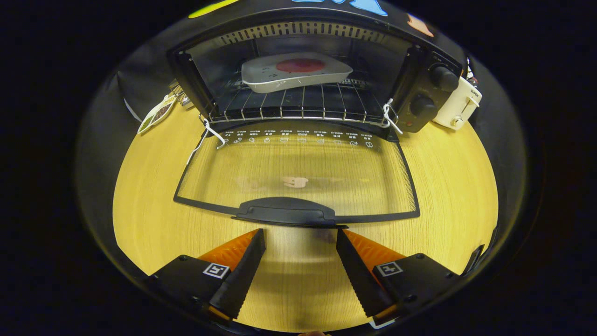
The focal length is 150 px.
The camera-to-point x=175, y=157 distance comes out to 20 cm.
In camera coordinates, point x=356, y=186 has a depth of 17 cm.
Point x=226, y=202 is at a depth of 16 cm.
